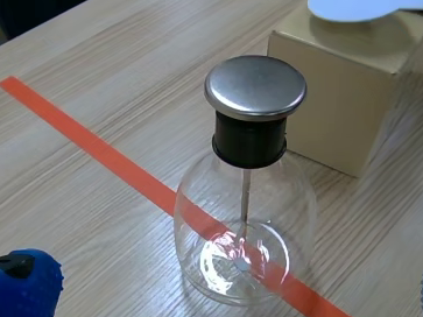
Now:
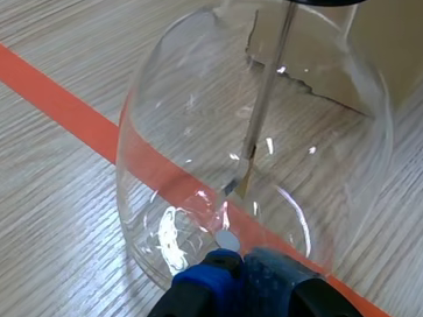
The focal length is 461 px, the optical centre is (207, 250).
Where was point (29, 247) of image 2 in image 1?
[129, 270]
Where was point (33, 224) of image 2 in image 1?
[130, 256]
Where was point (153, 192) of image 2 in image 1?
[197, 236]
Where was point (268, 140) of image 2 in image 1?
[271, 197]
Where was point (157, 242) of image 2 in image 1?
[199, 267]
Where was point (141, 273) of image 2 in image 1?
[190, 284]
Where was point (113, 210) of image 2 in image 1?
[174, 248]
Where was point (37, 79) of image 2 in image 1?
[129, 165]
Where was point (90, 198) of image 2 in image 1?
[161, 241]
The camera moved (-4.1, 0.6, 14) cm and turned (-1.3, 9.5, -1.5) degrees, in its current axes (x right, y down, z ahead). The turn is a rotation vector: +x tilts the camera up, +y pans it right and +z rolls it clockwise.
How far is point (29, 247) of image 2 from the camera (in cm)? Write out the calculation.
Match in image 1: (129, 270)
Lens distortion: small
Without the rotation = (129, 270) rotated by (1.3, -9.5, 1.5) degrees = (47, 257)
Shift in x = 47 − 29 = 18 px
Pixels from centre = 47 − 207 = -160 px
Depth = (focal length × move right − pixels from centre × move ahead) ÷ shift = (461 × (-4.1) − (-160) × 14) ÷ 18 = (-1890.1 − (-2240)) ÷ 18 = 349.9 ÷ 18 = 19.4 cm
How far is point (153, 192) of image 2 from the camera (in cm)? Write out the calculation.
Match in image 1: (197, 236)
Lens distortion: small
Without the rotation = (197, 236) rotated by (1.3, -9.5, 1.5) degrees = (120, 224)
Shift in x = 120 − 153 = -33 px
Pixels from centre = 120 − 207 = -87 px
Depth = (focal length × move right − pixels from centre × move ahead) ÷ shift = (461 × (-4.1) − (-87) × 14) ÷ (-33) = (-1890.1 − (-1218)) ÷ (-33) = -672.1 ÷ (-33) = 20.4 cm
